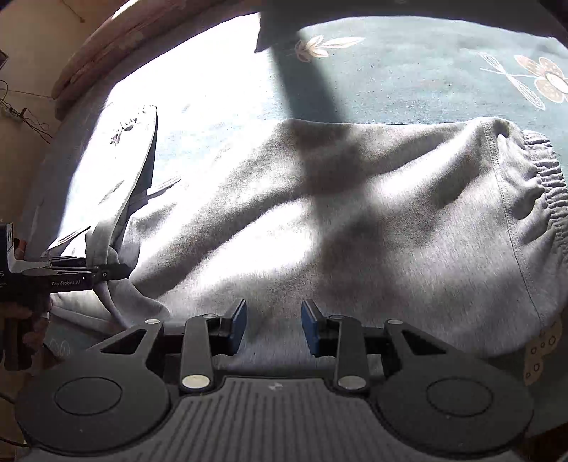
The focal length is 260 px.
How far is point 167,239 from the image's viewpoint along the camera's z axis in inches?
12.73

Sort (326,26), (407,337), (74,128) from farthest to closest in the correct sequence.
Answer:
(74,128)
(326,26)
(407,337)

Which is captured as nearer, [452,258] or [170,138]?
[452,258]

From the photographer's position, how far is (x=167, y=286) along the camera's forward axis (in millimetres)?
306

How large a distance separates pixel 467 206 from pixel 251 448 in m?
0.262

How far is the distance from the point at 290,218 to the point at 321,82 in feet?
0.670

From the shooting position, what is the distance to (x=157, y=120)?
436 mm

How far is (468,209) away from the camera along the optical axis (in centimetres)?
20.2

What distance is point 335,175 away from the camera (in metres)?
0.262

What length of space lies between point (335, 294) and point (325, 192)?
4.07 inches

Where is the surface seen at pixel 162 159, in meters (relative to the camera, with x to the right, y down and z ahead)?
(-0.184, -0.135, 0.390)

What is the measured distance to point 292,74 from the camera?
1.110 ft

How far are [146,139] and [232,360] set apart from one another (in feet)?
1.367

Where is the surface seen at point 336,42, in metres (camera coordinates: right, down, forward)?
(0.098, -0.320, 0.326)

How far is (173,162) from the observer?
375mm

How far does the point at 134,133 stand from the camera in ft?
1.507

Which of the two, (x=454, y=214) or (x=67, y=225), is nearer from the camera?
(x=454, y=214)

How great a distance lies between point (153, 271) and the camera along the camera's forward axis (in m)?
0.309

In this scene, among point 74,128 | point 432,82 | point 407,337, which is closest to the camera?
point 407,337

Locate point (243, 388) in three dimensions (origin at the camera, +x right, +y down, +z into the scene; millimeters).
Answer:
(-8, 35, 56)

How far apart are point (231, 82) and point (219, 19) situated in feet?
1.270

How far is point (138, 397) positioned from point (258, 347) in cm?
20.8

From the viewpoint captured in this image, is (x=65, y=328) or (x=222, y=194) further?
(x=65, y=328)
